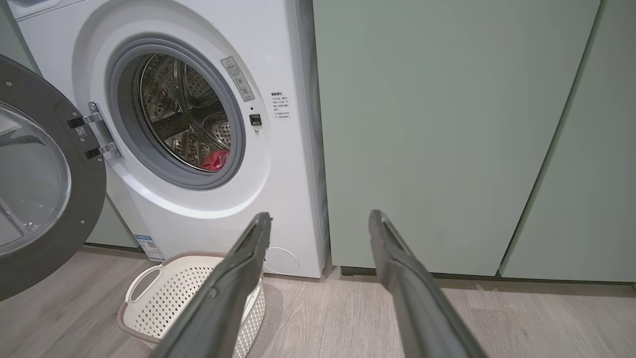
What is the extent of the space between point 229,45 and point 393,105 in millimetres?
313

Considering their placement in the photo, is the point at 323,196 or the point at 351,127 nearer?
the point at 351,127

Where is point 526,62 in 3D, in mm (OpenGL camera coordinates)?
(335, 186, -372)

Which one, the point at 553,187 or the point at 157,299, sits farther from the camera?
the point at 157,299

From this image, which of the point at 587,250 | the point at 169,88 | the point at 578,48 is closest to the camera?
the point at 578,48

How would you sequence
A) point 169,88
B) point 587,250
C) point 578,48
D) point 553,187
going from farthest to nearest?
point 169,88 > point 587,250 > point 553,187 > point 578,48

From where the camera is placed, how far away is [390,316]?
24.18 inches

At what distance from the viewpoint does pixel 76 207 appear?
0.522m

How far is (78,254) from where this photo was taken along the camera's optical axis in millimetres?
957

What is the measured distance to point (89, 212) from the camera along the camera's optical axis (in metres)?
0.554

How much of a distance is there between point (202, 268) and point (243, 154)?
364 millimetres

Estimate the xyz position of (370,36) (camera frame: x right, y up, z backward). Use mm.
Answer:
(86, 230, -387)

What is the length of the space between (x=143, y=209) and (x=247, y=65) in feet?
1.769

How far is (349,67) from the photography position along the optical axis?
16.32 inches

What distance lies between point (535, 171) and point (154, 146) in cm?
88.1

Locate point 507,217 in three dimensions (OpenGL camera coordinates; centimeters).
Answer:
(40.9, -8.2, -51.1)

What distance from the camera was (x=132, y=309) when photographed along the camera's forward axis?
0.542 metres

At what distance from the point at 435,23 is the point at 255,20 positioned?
28.7 cm

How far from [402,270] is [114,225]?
97.6cm

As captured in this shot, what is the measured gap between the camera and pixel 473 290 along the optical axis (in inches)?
26.15

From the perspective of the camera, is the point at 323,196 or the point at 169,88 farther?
the point at 169,88

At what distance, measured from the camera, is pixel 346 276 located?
2.414 ft

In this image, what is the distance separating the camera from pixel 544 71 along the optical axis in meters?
0.374
